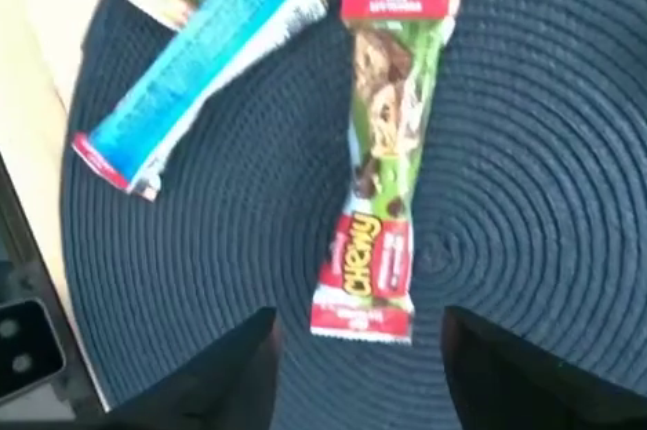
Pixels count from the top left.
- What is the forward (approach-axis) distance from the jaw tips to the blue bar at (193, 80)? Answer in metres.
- The blue bar at (193, 80) is 0.094 metres ahead.
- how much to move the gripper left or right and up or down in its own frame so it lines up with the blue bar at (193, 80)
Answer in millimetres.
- To center the blue bar at (193, 80) on the tool axis, the gripper moves 61 millimetres to the left and 55 millimetres up.
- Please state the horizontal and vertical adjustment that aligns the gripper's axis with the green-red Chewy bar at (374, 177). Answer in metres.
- Shift 0.010 metres to the right and 0.021 metres up.
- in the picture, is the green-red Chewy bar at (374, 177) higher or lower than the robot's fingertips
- The green-red Chewy bar at (374, 177) is higher in the picture.
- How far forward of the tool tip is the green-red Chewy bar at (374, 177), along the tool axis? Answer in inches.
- 2.6 inches forward.
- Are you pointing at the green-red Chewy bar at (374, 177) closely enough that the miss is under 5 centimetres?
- yep
